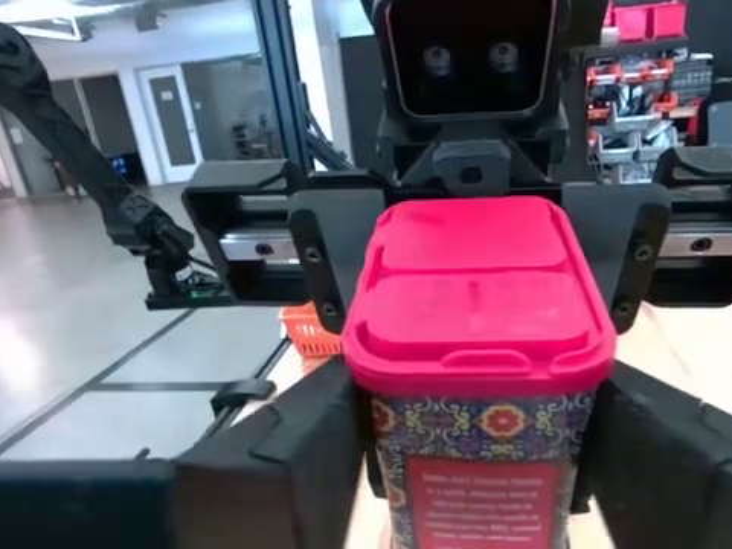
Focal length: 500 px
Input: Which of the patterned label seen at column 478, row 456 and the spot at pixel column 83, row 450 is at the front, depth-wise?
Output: patterned label seen at column 478, row 456
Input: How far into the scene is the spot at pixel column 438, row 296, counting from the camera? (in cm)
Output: 9.0
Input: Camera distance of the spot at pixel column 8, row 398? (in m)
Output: 2.407
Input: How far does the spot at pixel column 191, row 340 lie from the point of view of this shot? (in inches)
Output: 107.8
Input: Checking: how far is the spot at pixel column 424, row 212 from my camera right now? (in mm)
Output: 111
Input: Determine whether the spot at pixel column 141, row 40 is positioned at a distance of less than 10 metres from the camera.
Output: Yes
